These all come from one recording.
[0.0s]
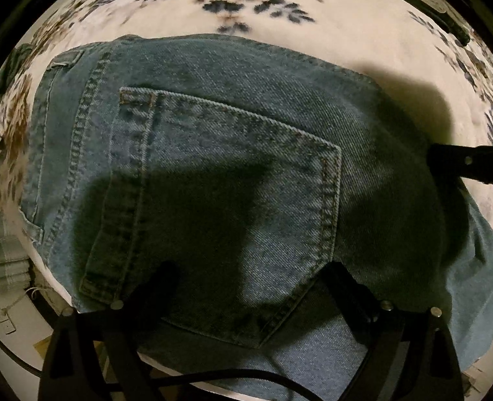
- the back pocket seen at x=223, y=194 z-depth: 10.3 centimetres.
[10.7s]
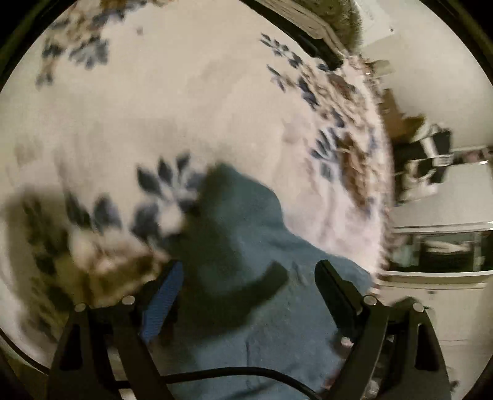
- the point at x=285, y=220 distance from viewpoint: 18.2 centimetres.
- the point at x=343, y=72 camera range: 34.3 centimetres.
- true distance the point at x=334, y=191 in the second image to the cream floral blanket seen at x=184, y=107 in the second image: 20.2 centimetres.
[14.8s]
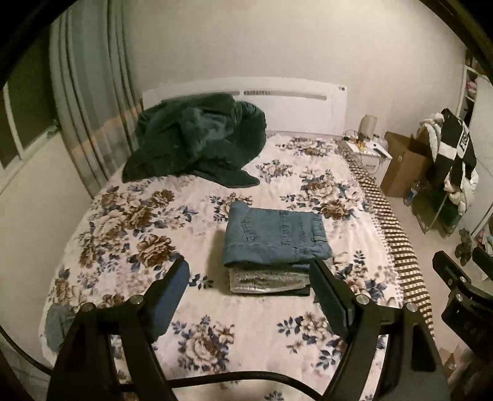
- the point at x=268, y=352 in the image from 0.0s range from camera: 10.6 centimetres.
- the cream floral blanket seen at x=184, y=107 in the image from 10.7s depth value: 12.0 centimetres.
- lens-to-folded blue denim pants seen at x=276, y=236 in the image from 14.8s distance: 49.0 centimetres.
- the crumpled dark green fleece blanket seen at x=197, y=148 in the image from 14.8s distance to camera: 88.6 centimetres.
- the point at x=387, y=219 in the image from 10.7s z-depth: 44.9 centimetres.
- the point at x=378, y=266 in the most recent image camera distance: 57.6 centimetres.
